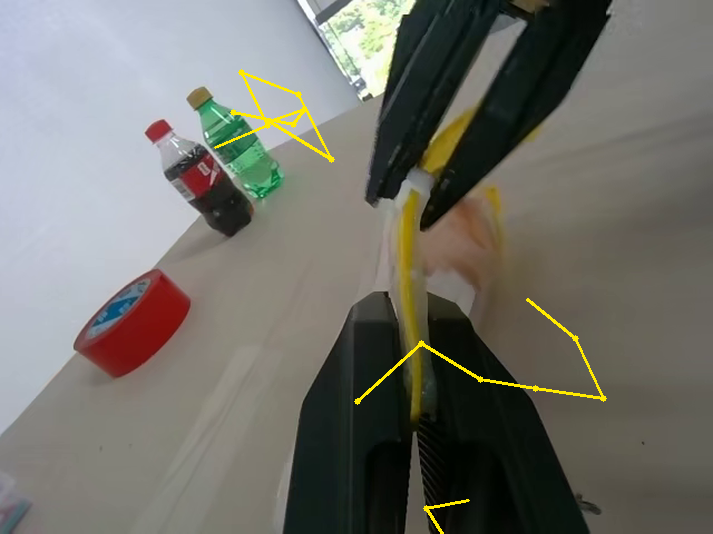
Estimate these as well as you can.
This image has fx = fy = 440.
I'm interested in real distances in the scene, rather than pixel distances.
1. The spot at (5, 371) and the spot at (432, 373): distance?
about 79.0 centimetres
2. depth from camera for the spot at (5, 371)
about 63.6 centimetres
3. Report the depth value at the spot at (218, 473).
about 23.9 centimetres
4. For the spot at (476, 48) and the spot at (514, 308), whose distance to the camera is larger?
the spot at (514, 308)
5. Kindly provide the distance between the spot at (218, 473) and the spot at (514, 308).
about 18.0 centimetres
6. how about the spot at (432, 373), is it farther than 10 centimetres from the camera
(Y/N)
N
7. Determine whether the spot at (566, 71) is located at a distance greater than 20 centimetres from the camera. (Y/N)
N
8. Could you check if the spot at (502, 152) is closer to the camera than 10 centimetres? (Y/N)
Y
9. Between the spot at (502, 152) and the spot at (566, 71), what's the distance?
about 2.2 centimetres
